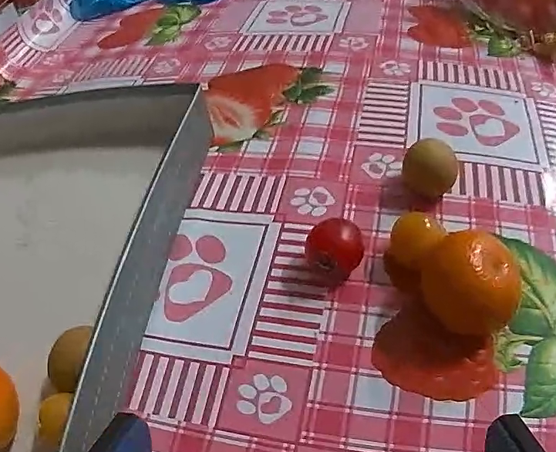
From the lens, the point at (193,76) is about 31.0 centimeters away.
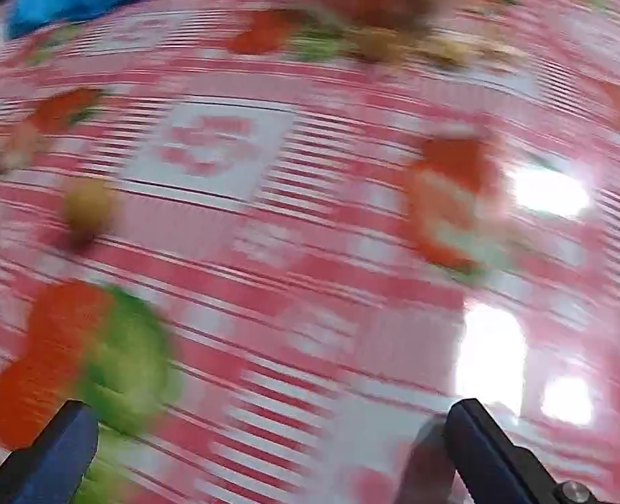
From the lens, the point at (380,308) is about 13.9 centimeters away.
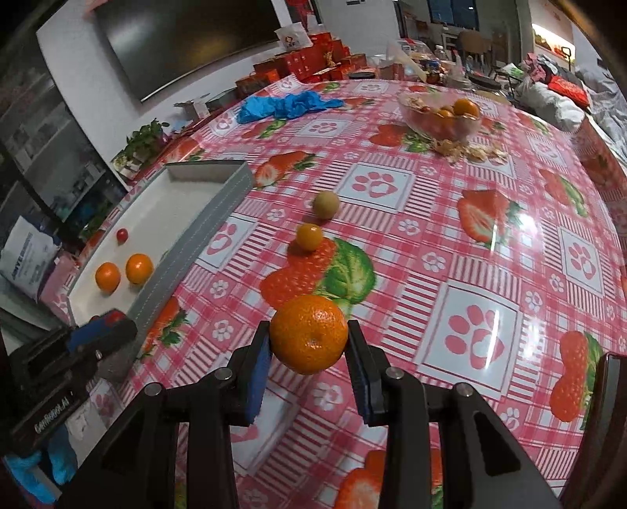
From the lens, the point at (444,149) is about 23.6 centimeters away.
